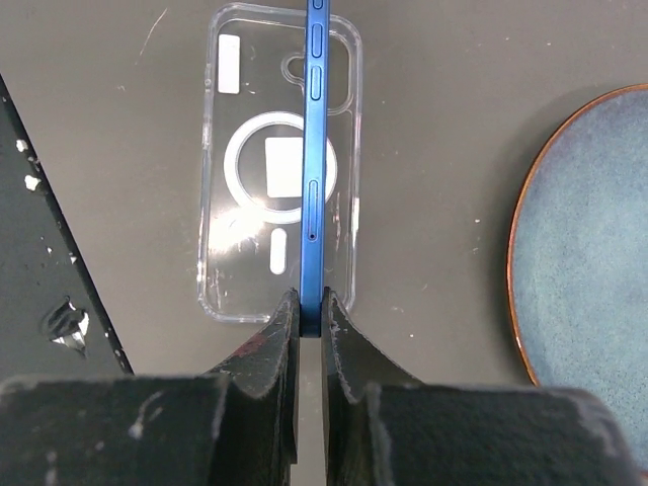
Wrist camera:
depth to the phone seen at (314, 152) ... 128 mm.
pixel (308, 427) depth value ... 194 mm.
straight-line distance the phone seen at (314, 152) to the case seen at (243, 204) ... 75 mm.
